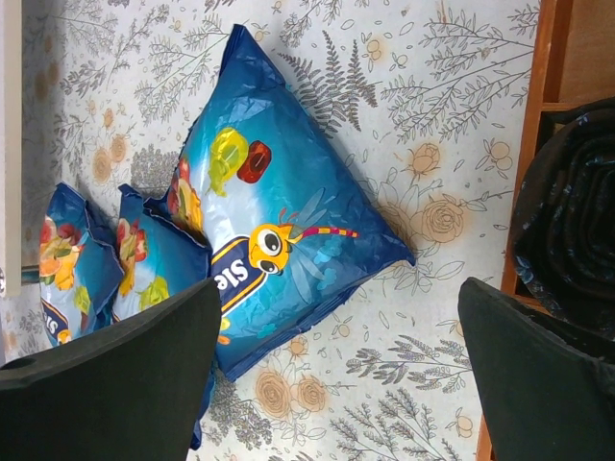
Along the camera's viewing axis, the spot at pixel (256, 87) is 280 mm out.
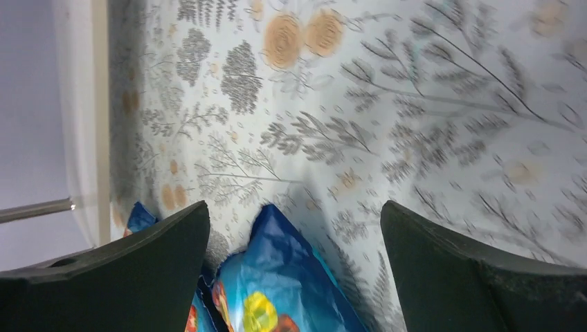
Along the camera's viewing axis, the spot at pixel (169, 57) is 355 mm out.
